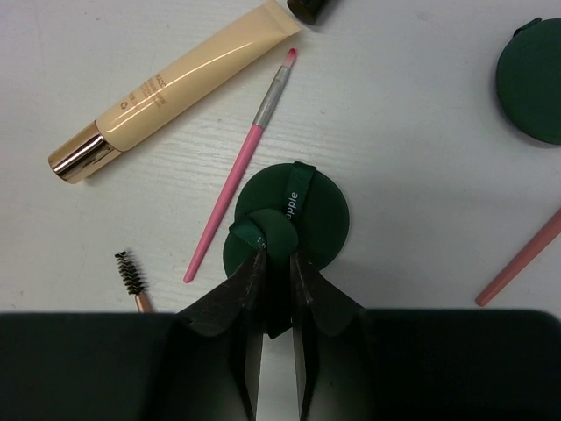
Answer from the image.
Measure the straight-line distance from the pink lip brush at (241, 167) to the surface at (41, 119). In cm, please.
11 centimetres.
What's the camera depth reading for the pink lip brush at (241, 167), in cm?
16 centimetres.
Give the depth of the white table at (412, 174) relative to the camera. In cm, please.
15 centimetres.
Which is further into the scene, the surface at (557, 222) or the surface at (41, 119)?
The surface at (41, 119).
From where this photo was taken, how far away is the cream tube at (171, 88), in cm?
15 centimetres.
Can you tell how far the dark green round puff at (294, 215) is from the camera, in cm?
15 centimetres.
Give the depth of the surface at (331, 153) relative to the camera. In cm, please.
16 centimetres.
Say how far the white table at (412, 174) is from the surface at (138, 213). In cm, please.
13 centimetres.
